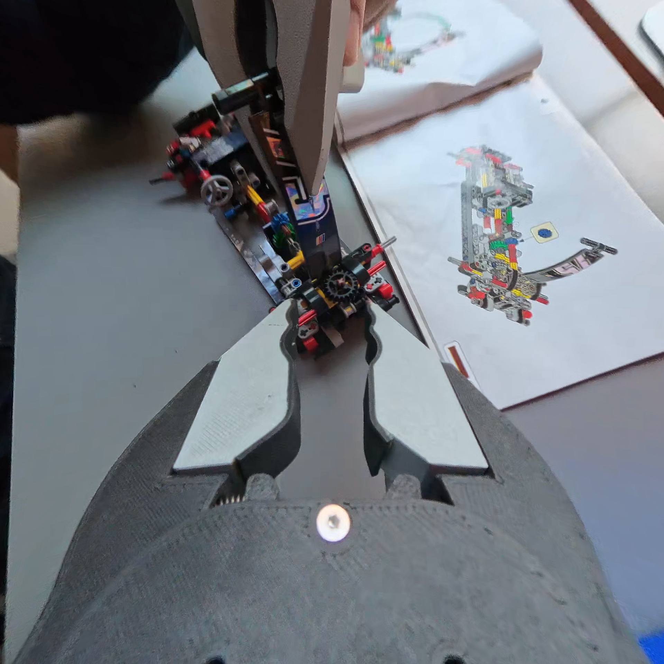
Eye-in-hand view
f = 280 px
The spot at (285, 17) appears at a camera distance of 3.8 inches.
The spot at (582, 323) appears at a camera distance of 7.2 inches.
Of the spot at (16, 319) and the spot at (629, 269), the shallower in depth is the spot at (629, 269).
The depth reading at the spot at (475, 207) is 8.4 inches.
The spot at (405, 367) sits 3.6 inches from the camera.
